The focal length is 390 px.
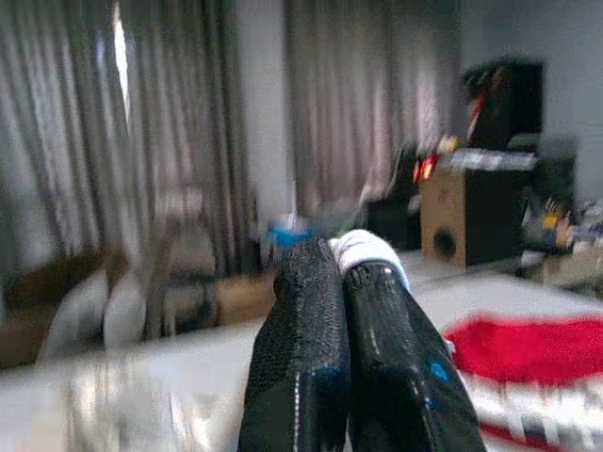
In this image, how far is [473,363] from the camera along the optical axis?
59.0 cm

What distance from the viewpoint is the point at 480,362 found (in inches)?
23.25

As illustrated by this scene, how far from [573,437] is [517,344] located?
6.44 inches

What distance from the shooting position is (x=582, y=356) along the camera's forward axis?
581 millimetres

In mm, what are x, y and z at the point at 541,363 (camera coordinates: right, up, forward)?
(346, -206, 573)

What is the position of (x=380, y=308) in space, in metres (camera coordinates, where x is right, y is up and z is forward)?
(0.013, -0.015, 0.069)

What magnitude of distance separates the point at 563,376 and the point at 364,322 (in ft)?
2.089

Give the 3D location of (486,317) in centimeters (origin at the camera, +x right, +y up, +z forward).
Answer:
(32.6, -16.9, 70.6)

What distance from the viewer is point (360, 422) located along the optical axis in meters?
0.064

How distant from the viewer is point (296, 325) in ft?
0.211

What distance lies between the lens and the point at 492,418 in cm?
52.1

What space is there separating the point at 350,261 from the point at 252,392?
1.53 inches

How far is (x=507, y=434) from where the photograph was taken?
1.660 feet

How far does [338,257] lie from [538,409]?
563mm

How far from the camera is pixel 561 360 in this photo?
1.894 ft

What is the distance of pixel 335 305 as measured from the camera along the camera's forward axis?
7.0 centimetres
